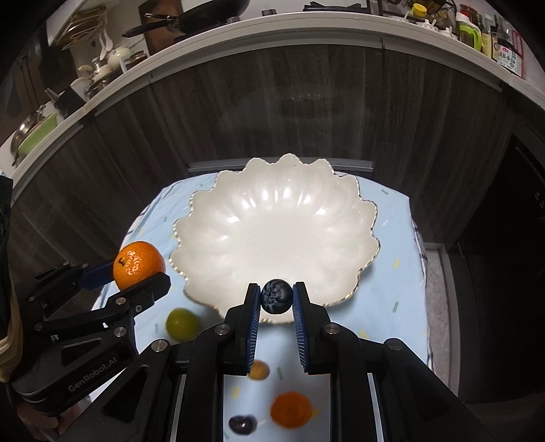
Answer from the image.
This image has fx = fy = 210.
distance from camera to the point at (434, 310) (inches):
24.3
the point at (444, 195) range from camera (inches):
19.9
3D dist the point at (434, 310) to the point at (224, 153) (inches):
37.6
